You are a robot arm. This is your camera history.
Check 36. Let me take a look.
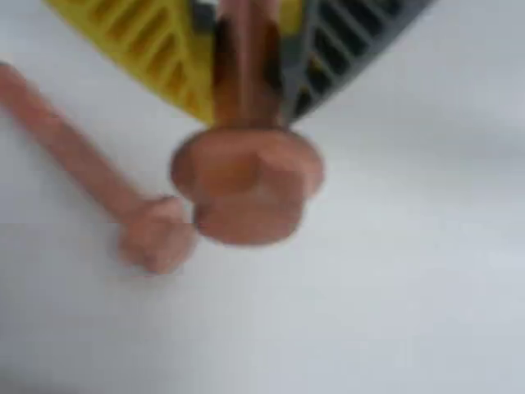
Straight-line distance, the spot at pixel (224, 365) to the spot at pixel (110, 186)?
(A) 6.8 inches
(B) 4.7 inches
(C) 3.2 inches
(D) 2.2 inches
(B)
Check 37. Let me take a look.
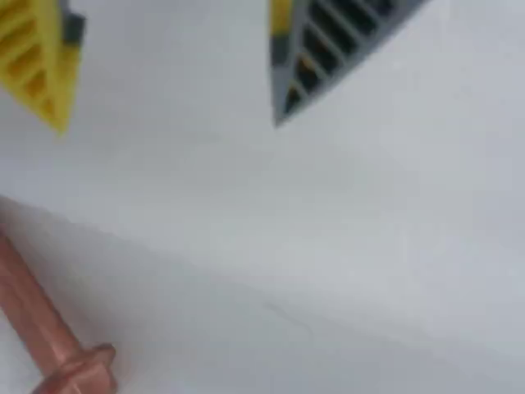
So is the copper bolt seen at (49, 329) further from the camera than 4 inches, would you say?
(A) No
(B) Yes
(B)
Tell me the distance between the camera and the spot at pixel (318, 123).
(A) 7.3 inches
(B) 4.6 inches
(A)
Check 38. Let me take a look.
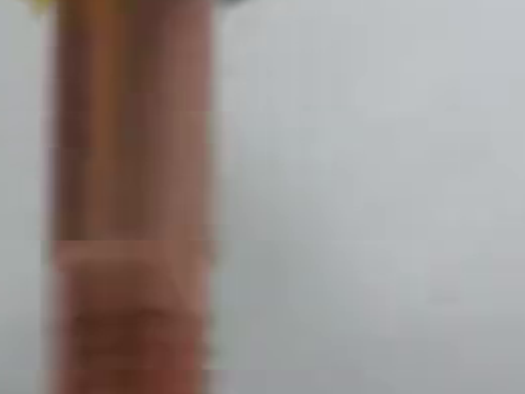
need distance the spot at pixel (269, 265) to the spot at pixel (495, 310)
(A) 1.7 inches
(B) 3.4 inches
(A)
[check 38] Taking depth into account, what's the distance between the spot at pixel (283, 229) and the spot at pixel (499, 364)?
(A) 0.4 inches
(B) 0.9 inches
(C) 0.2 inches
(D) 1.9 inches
(D)
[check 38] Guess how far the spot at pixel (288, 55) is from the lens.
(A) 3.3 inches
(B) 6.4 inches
(B)
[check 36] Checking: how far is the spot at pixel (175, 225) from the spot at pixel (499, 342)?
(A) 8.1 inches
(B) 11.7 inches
(A)
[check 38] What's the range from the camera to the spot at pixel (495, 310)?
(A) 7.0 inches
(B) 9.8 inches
(A)
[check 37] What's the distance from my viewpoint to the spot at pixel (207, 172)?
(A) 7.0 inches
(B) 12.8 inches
(A)
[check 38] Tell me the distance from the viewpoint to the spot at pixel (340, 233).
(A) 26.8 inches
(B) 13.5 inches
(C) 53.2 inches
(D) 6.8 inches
(D)
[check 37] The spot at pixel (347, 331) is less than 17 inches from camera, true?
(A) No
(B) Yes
(B)
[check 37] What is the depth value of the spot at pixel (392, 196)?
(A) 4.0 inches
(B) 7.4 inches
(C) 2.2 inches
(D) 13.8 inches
(B)
